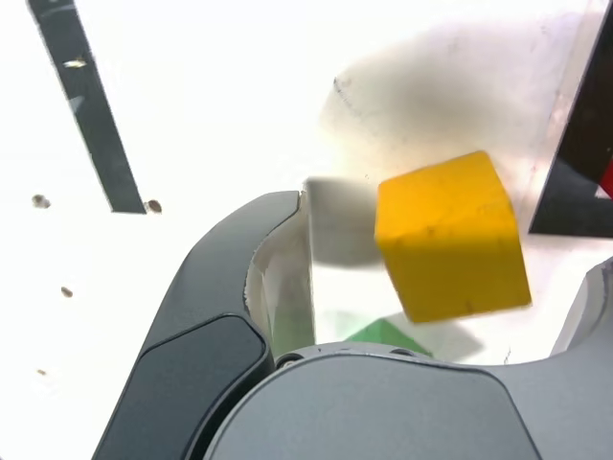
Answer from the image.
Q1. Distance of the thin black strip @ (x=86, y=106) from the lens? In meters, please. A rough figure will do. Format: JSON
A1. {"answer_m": 0.15}

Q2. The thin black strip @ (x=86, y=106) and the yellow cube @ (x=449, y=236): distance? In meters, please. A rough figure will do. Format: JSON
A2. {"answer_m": 0.15}

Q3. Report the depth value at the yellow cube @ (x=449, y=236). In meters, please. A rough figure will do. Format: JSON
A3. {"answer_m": 0.11}

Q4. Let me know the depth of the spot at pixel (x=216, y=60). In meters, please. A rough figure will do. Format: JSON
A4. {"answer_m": 0.13}

